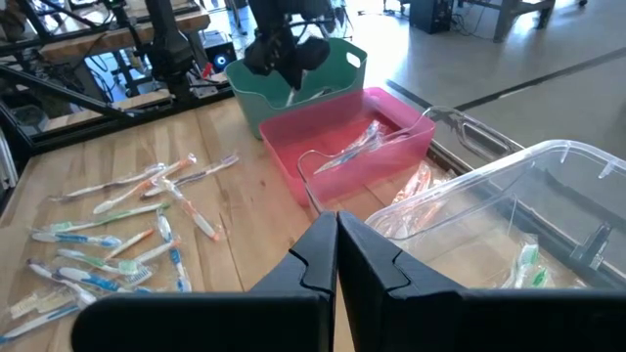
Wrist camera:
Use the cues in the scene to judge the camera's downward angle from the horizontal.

41°.

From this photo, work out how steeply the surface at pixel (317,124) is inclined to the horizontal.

84°.

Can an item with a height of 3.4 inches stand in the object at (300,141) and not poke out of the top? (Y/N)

N.

